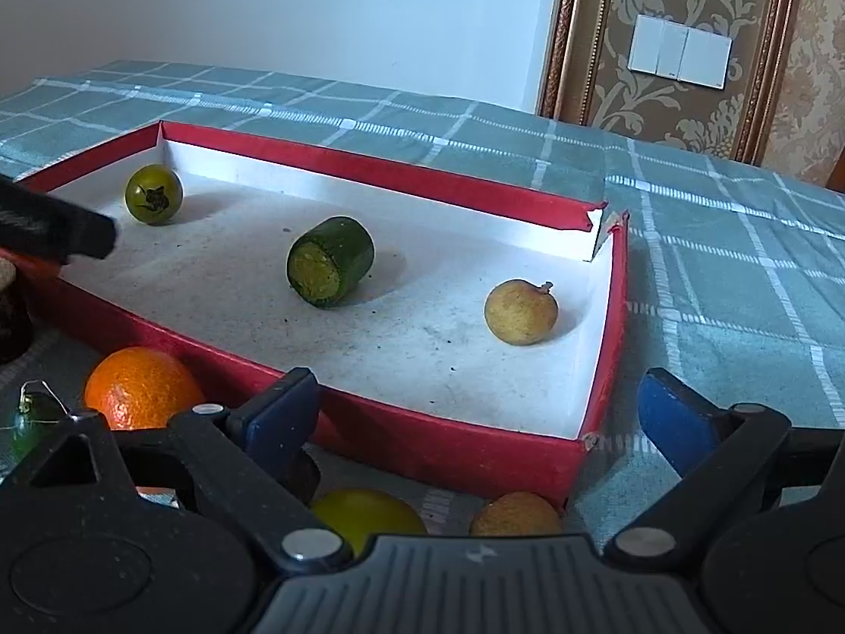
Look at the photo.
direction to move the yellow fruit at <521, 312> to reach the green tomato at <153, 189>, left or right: left
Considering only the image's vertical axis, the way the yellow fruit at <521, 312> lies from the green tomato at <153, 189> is down.
